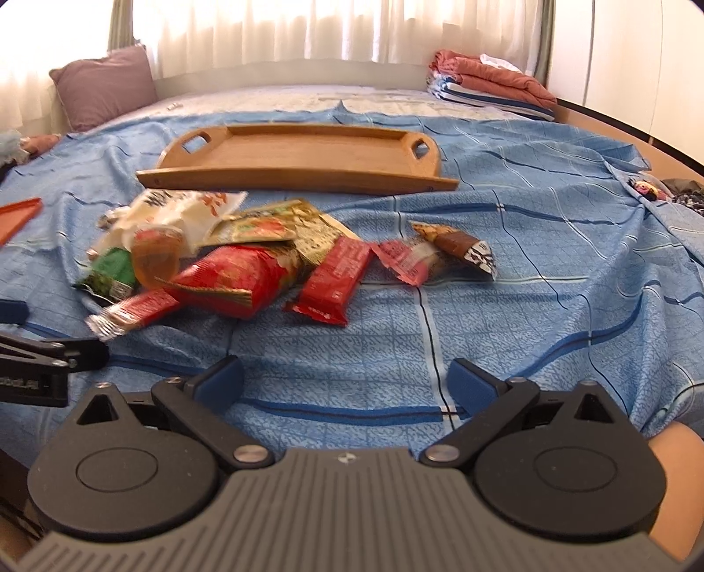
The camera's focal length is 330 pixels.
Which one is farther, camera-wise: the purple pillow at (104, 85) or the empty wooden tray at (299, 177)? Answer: purple pillow
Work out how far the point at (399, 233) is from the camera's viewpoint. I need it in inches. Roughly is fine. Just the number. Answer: 11
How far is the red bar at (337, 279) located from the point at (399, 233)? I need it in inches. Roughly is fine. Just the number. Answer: 4
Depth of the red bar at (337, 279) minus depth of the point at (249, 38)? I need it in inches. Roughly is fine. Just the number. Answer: -44
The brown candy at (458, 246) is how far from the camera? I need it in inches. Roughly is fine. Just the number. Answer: 8
